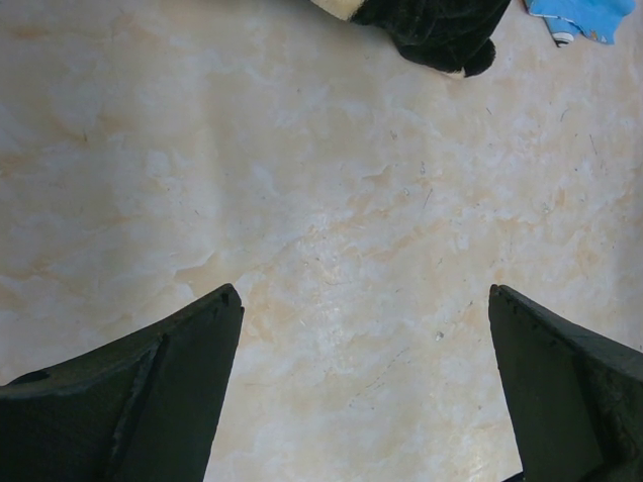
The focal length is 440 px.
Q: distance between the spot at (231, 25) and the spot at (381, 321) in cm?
24.0 cm.
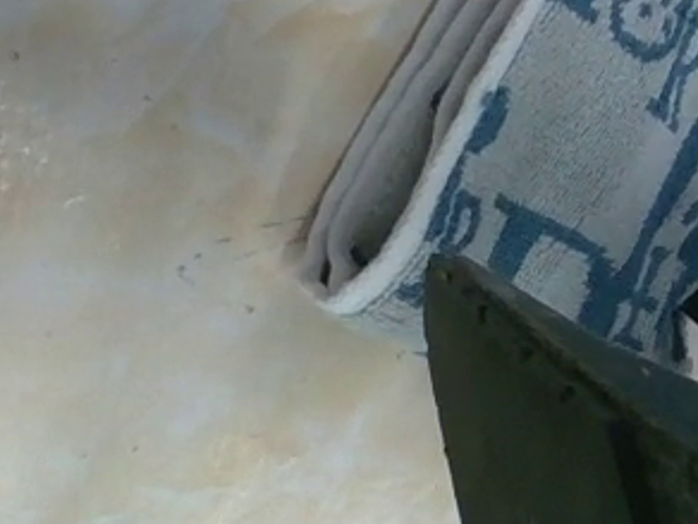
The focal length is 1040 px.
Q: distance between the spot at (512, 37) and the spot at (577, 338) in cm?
8.7 cm.
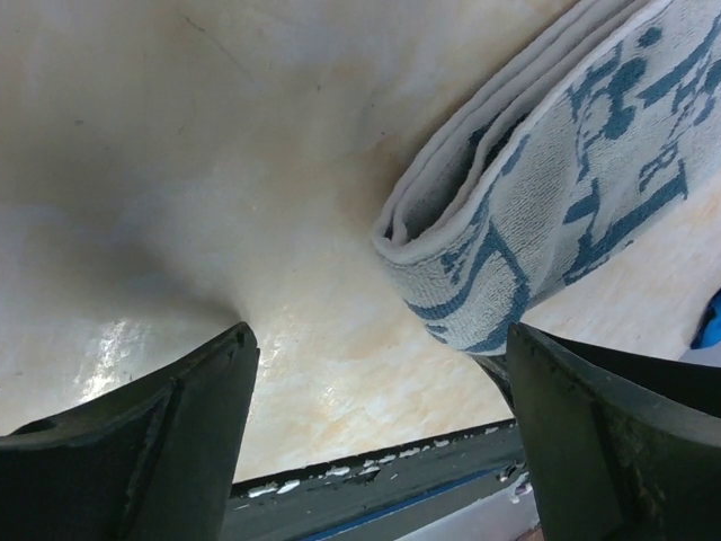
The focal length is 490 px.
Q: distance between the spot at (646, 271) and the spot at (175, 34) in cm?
34.7 cm.
